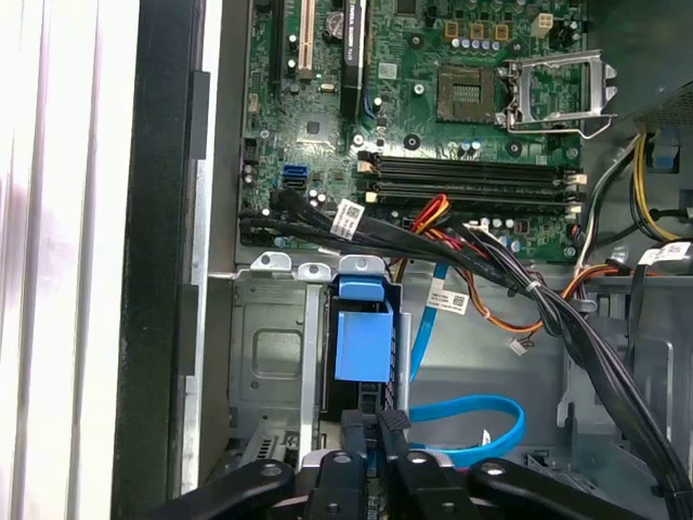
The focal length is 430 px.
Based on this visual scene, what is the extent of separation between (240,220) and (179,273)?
144 millimetres

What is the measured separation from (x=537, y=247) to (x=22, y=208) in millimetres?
382

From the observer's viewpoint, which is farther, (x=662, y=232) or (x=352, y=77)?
(x=662, y=232)

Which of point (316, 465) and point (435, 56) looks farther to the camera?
point (435, 56)

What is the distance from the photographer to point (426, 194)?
300mm

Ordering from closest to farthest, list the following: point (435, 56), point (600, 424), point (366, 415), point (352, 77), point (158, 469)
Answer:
point (158, 469)
point (366, 415)
point (352, 77)
point (600, 424)
point (435, 56)

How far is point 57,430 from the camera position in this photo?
31.4 centimetres

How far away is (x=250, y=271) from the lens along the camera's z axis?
16.5 centimetres

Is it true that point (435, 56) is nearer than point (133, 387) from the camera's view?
No

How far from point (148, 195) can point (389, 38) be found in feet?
0.79

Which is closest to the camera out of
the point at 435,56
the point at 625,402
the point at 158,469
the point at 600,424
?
the point at 158,469

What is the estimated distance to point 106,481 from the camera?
1.032 feet

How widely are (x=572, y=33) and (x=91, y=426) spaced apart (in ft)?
1.51

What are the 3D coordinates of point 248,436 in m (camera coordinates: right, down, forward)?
(-0.070, 0.125, 0.312)

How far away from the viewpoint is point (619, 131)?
30.6 cm

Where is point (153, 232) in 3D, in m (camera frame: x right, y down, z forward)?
(-0.065, -0.011, 0.146)

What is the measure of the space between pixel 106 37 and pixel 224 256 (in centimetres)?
20.5

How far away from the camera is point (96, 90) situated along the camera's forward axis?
320 mm

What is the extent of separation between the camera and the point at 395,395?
173mm

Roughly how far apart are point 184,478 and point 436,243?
0.16 meters

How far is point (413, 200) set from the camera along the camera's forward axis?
0.29 metres

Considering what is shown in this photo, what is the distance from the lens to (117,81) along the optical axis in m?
0.32

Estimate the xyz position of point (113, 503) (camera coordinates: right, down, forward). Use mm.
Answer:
(-78, 80, 143)
